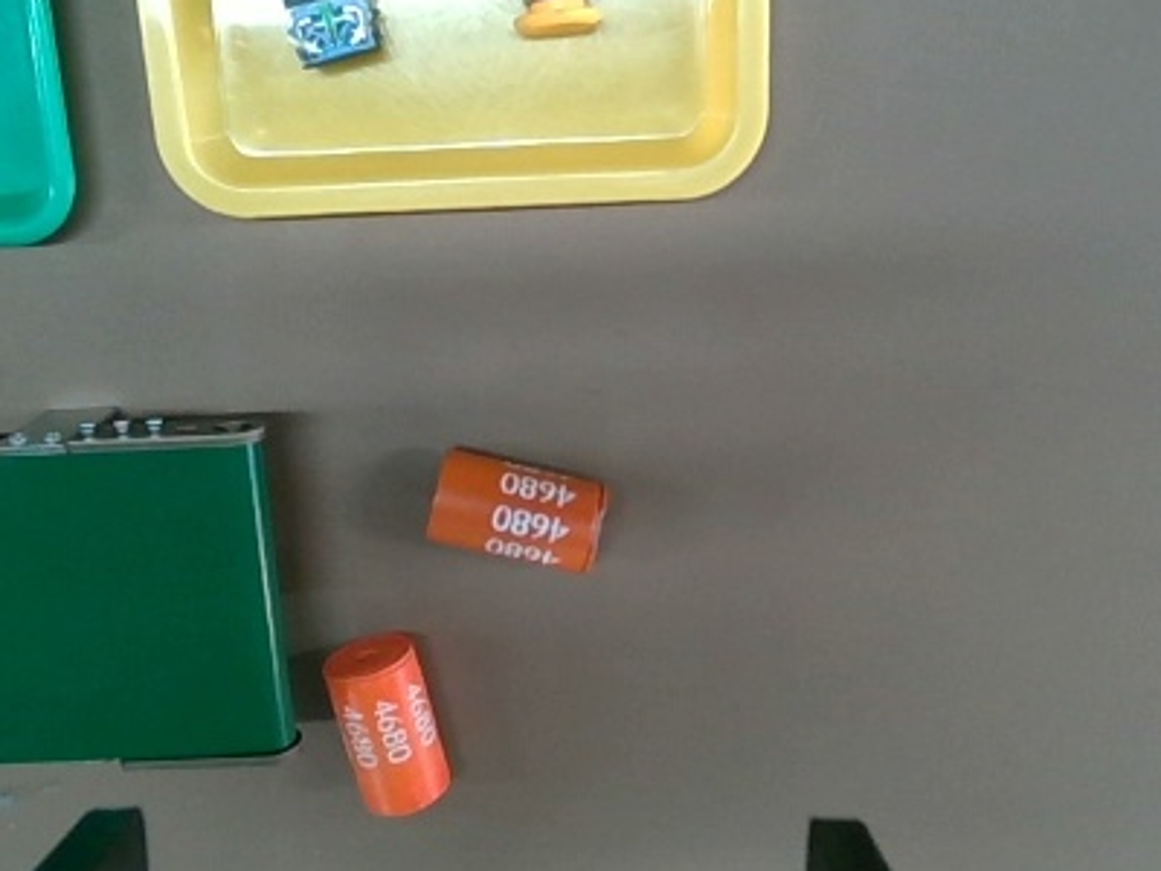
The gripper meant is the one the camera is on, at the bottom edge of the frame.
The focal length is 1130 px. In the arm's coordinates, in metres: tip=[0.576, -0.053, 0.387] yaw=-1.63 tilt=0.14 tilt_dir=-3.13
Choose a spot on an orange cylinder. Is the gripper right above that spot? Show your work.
Orange cylinder: at (384, 715)
Where the gripper would land: (522, 358)
Offset right in the picture: about -0.068 m
Offset up in the picture: about -0.164 m
Picture right, in the arm's axes = (cos(yaw), sin(yaw)) = (cos(-1.63), sin(-1.63)) = (-0.059, -0.998)
Picture up, in the arm's axes = (-sin(yaw), cos(yaw)) = (0.998, -0.059)
Move = offset right * picture right + offset up * picture up = -0.068 * (-0.059, -0.998) + (-0.164) * (0.998, -0.059) = (-0.160, 0.078) m
New position = tip + move = (0.576, -0.053) + (-0.160, 0.078) = (0.416, 0.025) m
Length of the move = sqrt((-0.160)^2 + 0.078^2) = 0.178 m
Lined up (within 0.02 m)? 0.178 >= 0.02, so no
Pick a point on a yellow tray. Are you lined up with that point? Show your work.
Yellow tray: at (468, 114)
Where the gripper would land: (522, 358)
Offset right in the picture: about -0.023 m
Offset up in the picture: about 0.113 m
Picture right, in the arm's axes = (cos(yaw), sin(yaw)) = (cos(-1.63), sin(-1.63)) = (-0.059, -0.998)
Picture up, in the arm's axes = (-sin(yaw), cos(yaw)) = (0.998, -0.059)
Move = offset right * picture right + offset up * picture up = -0.023 * (-0.059, -0.998) + 0.113 * (0.998, -0.059) = (0.114, 0.016) m
New position = tip + move = (0.576, -0.053) + (0.114, 0.016) = (0.690, -0.037) m
Length of the move = sqrt(0.114^2 + 0.016^2) = 0.115 m
Lined up (within 0.02 m)? 0.115 >= 0.02, so no
